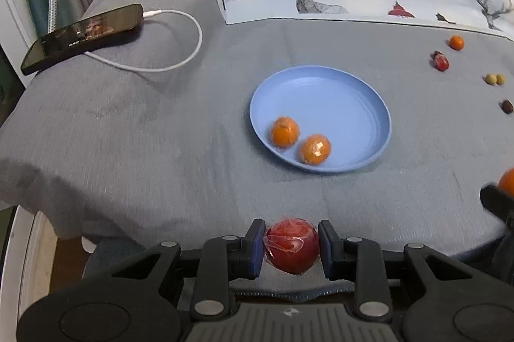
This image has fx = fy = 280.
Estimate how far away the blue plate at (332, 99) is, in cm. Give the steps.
Physical size ≈ 20.2 cm
Opposite edges: (249, 117), (391, 122)
Apparent size = √((391 − 249)² + (122 − 117)²) = 142 px
Depth = focal length × physical size ÷ apparent size = 280 × 20.2 ÷ 142 = 39.8 cm
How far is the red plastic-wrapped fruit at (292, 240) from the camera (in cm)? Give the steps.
Physical size ≈ 2.8 cm
Opposite edges: (292, 217), (292, 274)
Apparent size = 274 − 217 = 57 px
Depth = focal length × physical size ÷ apparent size = 280 × 2.8 ÷ 57 = 13.8 cm
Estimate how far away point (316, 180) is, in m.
0.35
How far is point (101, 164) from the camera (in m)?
0.20
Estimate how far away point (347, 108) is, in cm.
41.9
